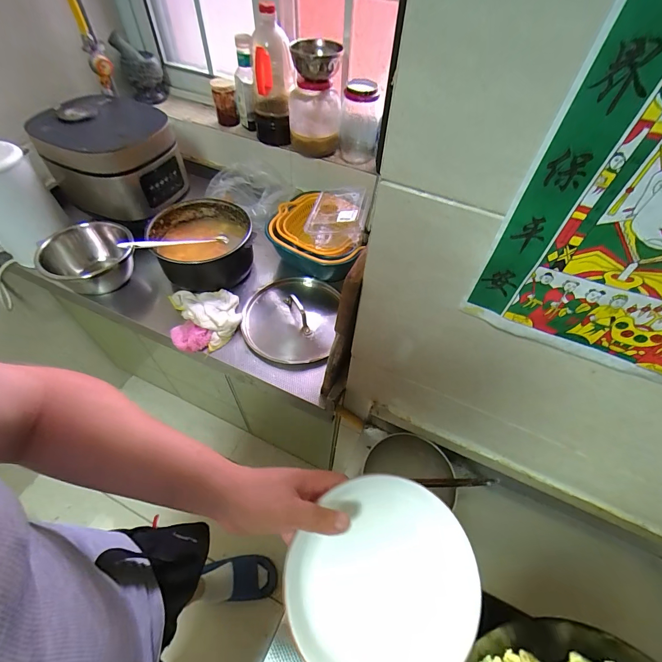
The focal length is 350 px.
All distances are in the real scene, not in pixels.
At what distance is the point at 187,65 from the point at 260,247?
605 millimetres

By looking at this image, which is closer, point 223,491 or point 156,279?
point 223,491

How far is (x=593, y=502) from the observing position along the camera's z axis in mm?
539

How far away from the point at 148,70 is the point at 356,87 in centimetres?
63.1

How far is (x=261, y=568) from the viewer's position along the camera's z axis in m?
1.106

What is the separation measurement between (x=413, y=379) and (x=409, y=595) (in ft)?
0.884

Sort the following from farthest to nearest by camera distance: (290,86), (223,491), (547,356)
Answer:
(290,86), (547,356), (223,491)

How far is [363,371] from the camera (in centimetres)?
56.2

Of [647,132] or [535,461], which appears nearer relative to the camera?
[647,132]

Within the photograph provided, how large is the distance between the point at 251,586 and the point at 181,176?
1230 mm

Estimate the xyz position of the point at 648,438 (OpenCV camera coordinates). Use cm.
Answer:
(36.4, 12.3, 39.6)

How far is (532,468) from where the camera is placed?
1.809 feet

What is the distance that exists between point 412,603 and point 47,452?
1.220 ft

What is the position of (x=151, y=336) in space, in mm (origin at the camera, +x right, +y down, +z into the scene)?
(-400, 13, 772)

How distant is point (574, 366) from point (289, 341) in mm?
520

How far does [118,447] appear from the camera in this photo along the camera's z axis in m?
0.336

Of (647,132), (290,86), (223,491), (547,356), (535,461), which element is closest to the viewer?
(647,132)

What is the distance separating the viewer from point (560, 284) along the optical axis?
0.298 m

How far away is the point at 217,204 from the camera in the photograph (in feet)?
2.761

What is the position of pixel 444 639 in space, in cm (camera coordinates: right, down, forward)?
(9.9, 26.9, 30.2)

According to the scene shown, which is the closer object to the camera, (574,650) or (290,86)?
(574,650)

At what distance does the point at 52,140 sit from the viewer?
0.759 metres

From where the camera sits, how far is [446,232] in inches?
12.63
